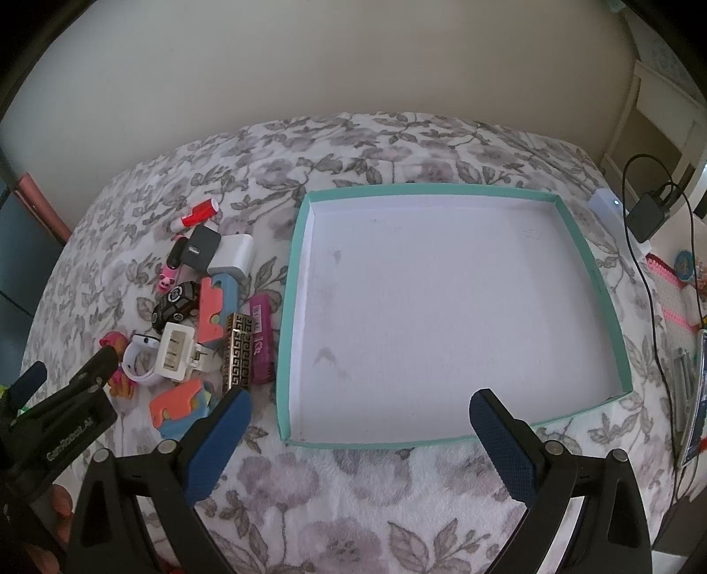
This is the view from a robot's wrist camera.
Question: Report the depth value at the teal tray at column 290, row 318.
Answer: Roughly 203 mm

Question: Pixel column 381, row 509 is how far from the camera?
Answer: Roughly 156 mm

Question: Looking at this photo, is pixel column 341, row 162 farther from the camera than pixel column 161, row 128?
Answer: No

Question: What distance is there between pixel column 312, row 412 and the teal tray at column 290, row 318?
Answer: Roughly 73 mm

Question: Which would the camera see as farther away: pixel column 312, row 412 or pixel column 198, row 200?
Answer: Pixel column 198, row 200

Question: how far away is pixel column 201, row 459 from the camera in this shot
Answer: Roughly 62 mm

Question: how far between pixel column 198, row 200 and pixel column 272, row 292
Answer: Roughly 232 mm

